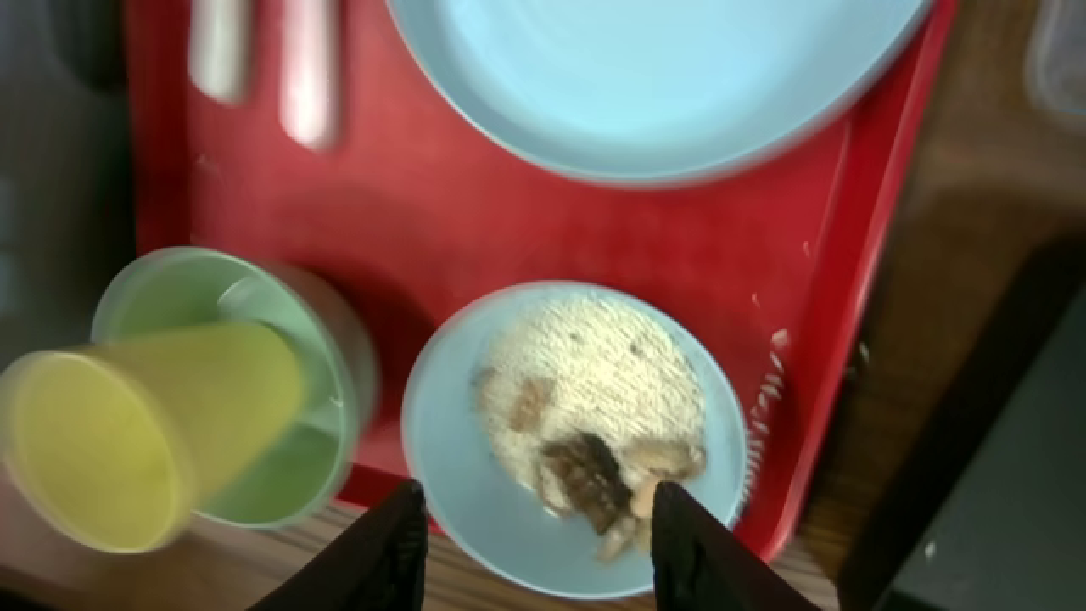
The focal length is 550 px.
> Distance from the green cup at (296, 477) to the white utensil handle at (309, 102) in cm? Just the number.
16.1
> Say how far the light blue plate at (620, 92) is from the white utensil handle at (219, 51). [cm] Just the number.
16.8
